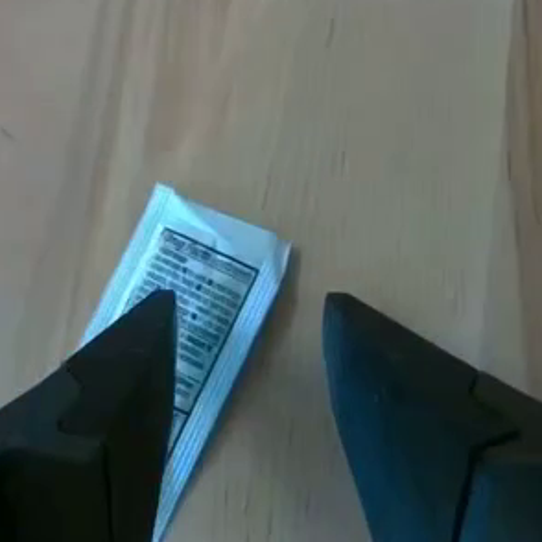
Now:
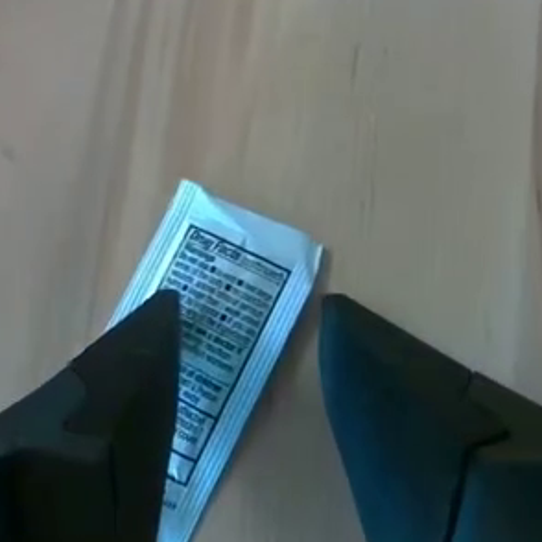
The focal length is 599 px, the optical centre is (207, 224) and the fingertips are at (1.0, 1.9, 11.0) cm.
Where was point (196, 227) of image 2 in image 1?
[169, 230]
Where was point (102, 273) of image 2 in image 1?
[85, 261]
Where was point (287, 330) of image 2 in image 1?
[255, 328]
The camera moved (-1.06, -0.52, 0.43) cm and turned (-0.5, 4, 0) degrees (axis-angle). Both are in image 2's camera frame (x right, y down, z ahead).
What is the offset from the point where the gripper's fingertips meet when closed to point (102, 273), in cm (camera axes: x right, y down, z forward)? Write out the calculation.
Same point in image 1: (85, 261)
Lens distortion: small
With the camera's turn undone = (85, 261) rotated by (0.5, -4, 0) degrees = (41, 256)
Shift in x = 41 − 102 = -61 px
Pixels from centre = 41 − 207 = -166 px
Depth = (focal length × move right − pixels from centre × move ahead) ÷ shift = (599 × (-1.06) − (-166) × 0.43) ÷ (-61) = (-634.94 − (-71.38)) ÷ (-61) = -563.56 ÷ (-61) = 9.2 cm
Right of the camera = (x − centre x) × depth ÷ focal length = (102 − 207) × 9.2 ÷ 599 = -1.6 cm
Down from the camera = (y − centre y) × depth ÷ focal length = (273 − 224) × 9.2 ÷ 599 = 0.8 cm
Offset = (right, down, depth) − fingertips = (-1.6, 0.8, 9.2) − (1.0, 1.9, 11.0) = (-2.6, -1.1, -1.8) cm
Between the fingers? maybe
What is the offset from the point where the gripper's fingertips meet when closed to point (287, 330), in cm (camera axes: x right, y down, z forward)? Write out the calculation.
Same point in image 1: (255, 328)
Lens distortion: small
With the camera's turn undone = (255, 328) rotated by (0.5, -4, 0) degrees = (213, 322)
Shift in x = 213 − 287 = -74 px
Pixels from centre = 213 − 207 = 6 px
Depth = (focal length × move right − pixels from centre × move ahead) ÷ shift = (599 × (-1.06) − 6 × 0.43) ÷ (-74) = (-634.94 − 2.58) ÷ (-74) = -637.52 ÷ (-74) = 8.6 cm
Right of the camera = (x − centre x) × depth ÷ focal length = (287 − 207) × 8.6 ÷ 599 = 1.1 cm
Down from the camera = (y − centre y) × depth ÷ focal length = (330 − 224) × 8.6 ÷ 599 = 1.5 cm
Offset = (right, down, depth) − fingertips = (1.1, 1.5, 8.6) − (1.0, 1.9, 11.0) = (0.1, -0.4, -2.4) cm
Between the fingers? maybe
